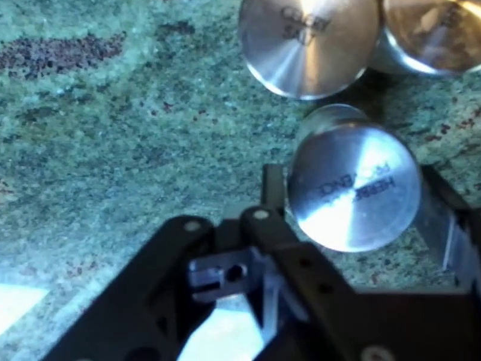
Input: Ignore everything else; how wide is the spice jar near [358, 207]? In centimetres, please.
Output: approximately 4.7 cm
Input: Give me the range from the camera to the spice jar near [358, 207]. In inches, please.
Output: approximately 6.1 in
